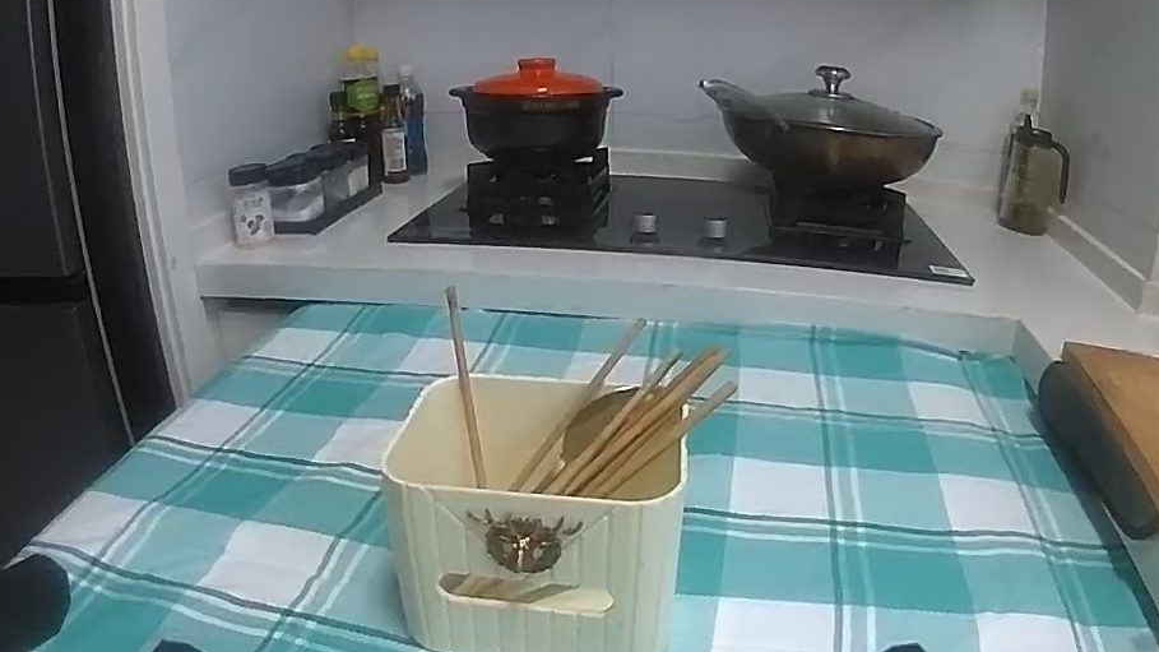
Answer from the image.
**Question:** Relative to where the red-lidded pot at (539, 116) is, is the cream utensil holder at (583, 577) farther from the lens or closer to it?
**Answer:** Closer.

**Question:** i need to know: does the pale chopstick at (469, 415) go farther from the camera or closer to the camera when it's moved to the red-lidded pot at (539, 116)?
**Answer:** Farther.

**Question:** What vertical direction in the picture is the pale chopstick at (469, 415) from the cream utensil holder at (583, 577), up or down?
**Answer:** Up.

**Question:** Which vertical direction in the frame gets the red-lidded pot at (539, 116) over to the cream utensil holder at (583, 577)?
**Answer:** Down.

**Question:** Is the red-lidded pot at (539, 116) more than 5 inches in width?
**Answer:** Yes.

